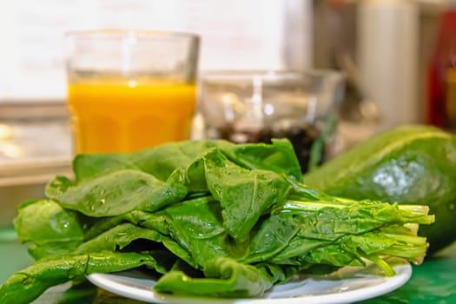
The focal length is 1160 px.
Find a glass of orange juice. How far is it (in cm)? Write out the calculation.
Position in the image: (130, 89)
Opposite edges: (69, 108), (196, 68)
Size in pixels = sqrt((196 - 69)^2 + (108 - 68)^2) = 133 px
Actual size ≈ 8.9 cm
Distance = focal length * actual size / size in pixels = 1160 * 8.9 / 133 = 77.6 cm
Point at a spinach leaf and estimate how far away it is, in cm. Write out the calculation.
Position in the image: (115, 194)
Opposite edges: (47, 194), (186, 192)
Size in pixels = sqrt((186 - 47)^2 + (194 - 192)^2) = 139 px
Actual size ≈ 6.9 cm
Distance = focal length * actual size / size in pixels = 1160 * 6.9 / 139 = 57.6 cm
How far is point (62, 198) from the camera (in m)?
0.589
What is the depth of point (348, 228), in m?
0.551
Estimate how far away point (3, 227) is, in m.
0.748
